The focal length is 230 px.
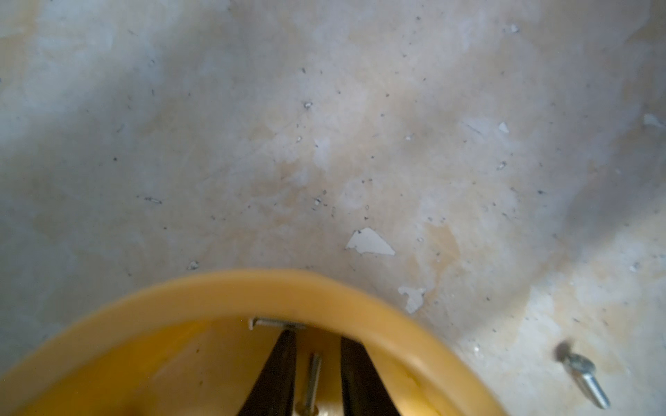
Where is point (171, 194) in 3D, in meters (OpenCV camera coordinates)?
(-0.061, -0.005, 0.091)

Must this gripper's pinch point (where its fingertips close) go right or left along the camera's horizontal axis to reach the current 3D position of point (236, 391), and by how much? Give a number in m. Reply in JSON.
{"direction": "left", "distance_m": 0.038}

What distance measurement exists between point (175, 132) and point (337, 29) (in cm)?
7.4

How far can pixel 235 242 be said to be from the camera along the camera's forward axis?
9.3 centimetres

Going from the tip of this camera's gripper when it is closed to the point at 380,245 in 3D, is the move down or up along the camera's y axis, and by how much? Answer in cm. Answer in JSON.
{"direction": "up", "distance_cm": 3.6}

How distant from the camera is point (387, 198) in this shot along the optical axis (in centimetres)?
9.2

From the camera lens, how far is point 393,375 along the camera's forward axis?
98 millimetres

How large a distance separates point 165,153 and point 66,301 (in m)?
0.067

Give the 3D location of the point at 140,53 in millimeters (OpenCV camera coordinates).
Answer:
(-73, -56, 91)

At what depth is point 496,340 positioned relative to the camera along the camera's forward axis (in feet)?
0.298

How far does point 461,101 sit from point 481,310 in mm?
77

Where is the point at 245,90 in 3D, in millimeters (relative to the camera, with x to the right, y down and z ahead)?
(-32, -43, 91)

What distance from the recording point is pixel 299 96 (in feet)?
0.301

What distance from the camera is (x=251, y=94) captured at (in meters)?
0.091

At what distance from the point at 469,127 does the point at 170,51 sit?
12.1 centimetres

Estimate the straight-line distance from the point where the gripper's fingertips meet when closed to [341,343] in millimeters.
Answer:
8

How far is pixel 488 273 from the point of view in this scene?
0.300 feet

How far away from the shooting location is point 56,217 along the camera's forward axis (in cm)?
9.1

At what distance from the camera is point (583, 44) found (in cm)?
9.2

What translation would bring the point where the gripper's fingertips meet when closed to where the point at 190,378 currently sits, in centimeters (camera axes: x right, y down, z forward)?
(-5.7, 1.7, 0.2)

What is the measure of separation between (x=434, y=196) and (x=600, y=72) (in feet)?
0.263

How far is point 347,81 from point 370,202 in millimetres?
46
